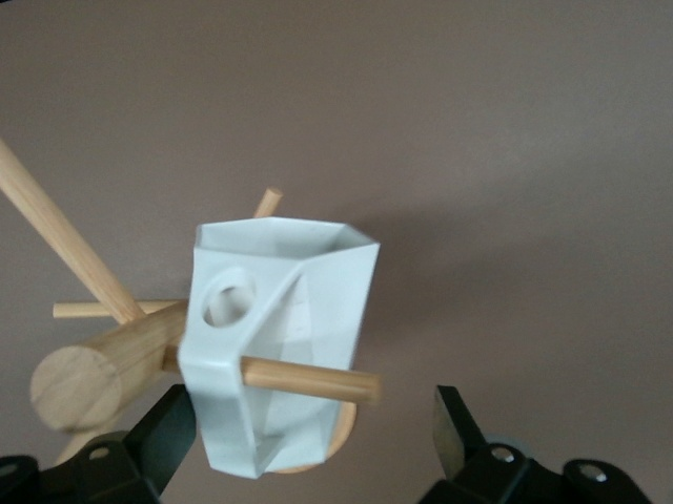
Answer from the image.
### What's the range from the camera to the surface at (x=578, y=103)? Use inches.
16.3 in.

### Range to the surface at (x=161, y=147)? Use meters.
I'd say 0.392 m.

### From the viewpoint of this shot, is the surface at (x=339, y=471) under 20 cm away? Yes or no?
no

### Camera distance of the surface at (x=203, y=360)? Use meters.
Roughly 0.132 m.

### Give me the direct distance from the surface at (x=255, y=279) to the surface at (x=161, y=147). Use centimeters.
The distance is about 30.3 cm.

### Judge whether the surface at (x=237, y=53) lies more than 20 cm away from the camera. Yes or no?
yes

